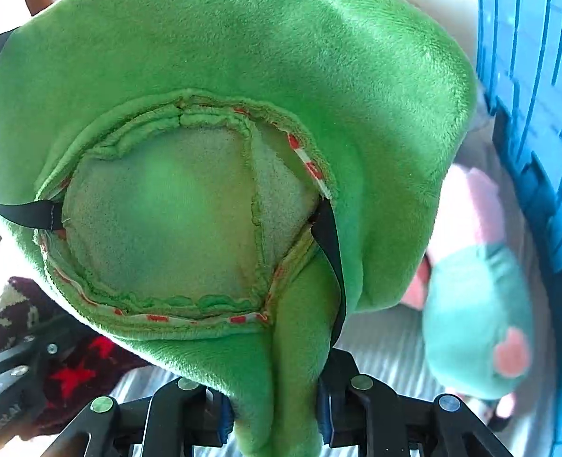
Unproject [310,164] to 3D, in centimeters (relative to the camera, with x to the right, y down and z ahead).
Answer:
(0.8, -1.8, 7.9)

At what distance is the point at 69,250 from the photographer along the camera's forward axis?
71 millimetres

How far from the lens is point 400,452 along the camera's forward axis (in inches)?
1.75

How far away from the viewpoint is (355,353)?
10.54 inches

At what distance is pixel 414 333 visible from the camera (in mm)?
268

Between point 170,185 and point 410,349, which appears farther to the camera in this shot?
point 410,349

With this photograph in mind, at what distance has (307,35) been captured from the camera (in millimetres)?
66

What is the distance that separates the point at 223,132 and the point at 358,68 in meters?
0.041

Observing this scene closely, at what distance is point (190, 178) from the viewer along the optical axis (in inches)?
3.03

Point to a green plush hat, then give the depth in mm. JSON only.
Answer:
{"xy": [233, 116], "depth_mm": 75}

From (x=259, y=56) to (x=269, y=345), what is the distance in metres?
0.083

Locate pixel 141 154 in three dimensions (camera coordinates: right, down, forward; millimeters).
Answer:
(-39, -21, 73)

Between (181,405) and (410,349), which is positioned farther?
(410,349)

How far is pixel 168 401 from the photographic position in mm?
62

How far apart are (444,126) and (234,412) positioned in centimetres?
9.9

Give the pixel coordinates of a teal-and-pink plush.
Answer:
[479,320]

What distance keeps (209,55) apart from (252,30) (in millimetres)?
14

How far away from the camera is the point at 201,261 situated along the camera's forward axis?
0.264 feet

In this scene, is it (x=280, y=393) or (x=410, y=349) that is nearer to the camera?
(x=280, y=393)
